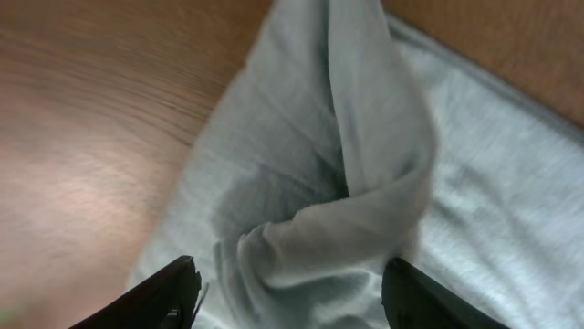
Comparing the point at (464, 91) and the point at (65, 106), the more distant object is the point at (65, 106).
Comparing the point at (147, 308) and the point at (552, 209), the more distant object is the point at (552, 209).
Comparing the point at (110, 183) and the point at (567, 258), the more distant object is the point at (110, 183).
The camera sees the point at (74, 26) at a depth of 18.9 cm.
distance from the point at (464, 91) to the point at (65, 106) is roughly 24.8 cm
